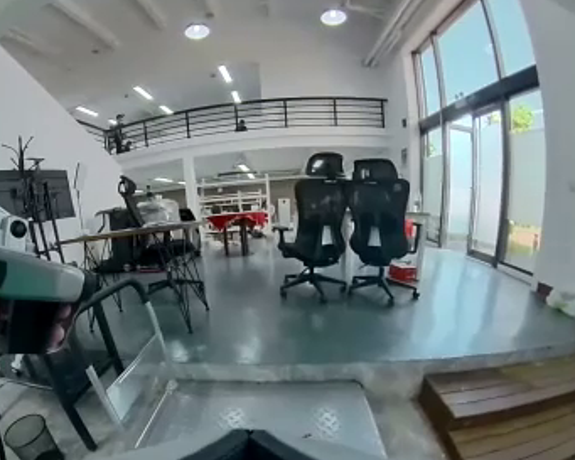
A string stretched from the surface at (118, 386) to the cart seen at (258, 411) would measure 25.7 inches.
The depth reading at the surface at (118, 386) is 26.4 inches.
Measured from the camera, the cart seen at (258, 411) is 38.5 inches away.
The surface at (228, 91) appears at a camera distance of 274.5 inches.
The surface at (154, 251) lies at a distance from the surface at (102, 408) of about 57.0 inches.
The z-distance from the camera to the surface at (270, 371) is 47.5 inches.
